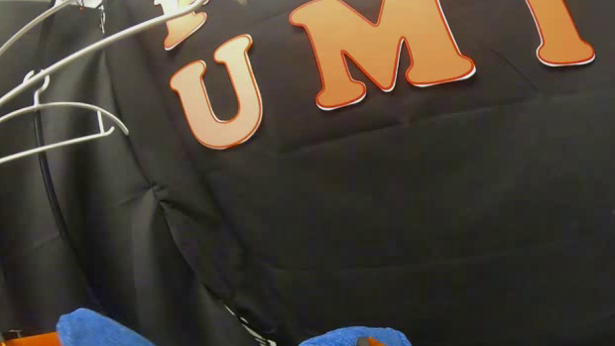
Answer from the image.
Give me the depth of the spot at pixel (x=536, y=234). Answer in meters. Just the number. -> 0.649
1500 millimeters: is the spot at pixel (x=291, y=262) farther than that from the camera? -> No
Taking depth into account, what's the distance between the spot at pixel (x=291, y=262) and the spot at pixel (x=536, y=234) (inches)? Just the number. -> 28.7
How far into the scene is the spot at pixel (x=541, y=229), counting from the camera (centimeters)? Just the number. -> 64.0
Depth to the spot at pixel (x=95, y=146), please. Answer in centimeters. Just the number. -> 98.7
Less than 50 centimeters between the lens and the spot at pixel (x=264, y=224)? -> No
